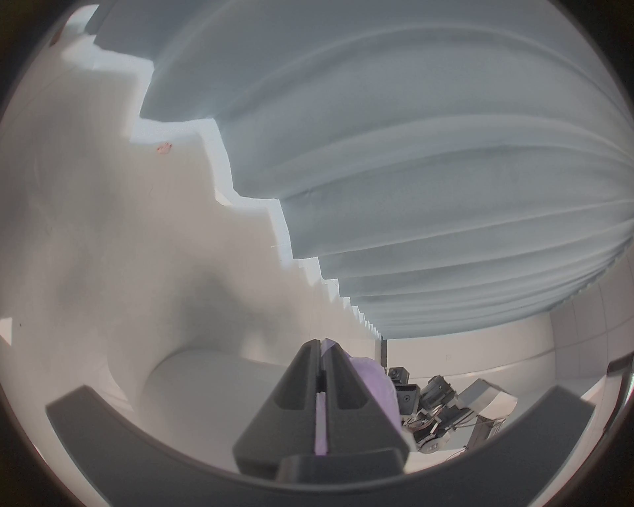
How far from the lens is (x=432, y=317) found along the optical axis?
1.044 metres

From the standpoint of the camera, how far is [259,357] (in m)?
0.312

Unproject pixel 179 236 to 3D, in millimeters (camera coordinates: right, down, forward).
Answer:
(-196, -25, 204)

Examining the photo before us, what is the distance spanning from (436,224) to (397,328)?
1.456m

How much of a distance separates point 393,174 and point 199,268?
0.378 metres

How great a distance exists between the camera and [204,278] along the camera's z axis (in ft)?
0.774

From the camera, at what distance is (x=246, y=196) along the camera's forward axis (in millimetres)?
306

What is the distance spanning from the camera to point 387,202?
1.039ft

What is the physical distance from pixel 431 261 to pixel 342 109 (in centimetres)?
42.0

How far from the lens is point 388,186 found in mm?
308

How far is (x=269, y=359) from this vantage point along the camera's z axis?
335mm

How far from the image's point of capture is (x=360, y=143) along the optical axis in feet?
0.629

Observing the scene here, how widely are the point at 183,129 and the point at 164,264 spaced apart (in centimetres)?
22.3

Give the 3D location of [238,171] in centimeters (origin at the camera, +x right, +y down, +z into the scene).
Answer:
(-13.1, -13.9, 25.7)

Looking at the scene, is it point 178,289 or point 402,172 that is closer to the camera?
point 178,289

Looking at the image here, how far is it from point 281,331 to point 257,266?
169mm

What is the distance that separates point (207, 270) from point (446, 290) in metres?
0.842

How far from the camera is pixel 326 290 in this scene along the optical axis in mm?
650

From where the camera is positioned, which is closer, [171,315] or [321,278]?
[171,315]

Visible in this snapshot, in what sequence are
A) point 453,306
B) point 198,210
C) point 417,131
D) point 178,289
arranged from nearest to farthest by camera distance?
point 417,131, point 178,289, point 198,210, point 453,306

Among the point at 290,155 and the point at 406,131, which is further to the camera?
the point at 290,155

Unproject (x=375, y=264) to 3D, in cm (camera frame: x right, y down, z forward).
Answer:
(16.9, 3.1, 47.7)

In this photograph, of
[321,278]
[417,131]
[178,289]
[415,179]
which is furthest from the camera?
[321,278]
